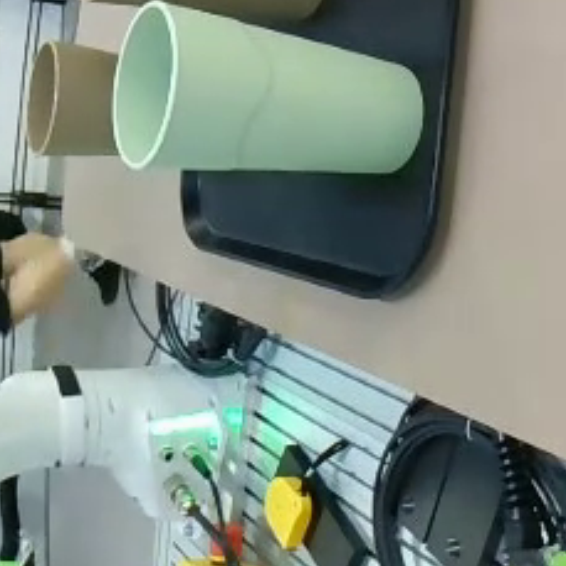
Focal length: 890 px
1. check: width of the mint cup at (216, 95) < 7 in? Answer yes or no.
Yes.
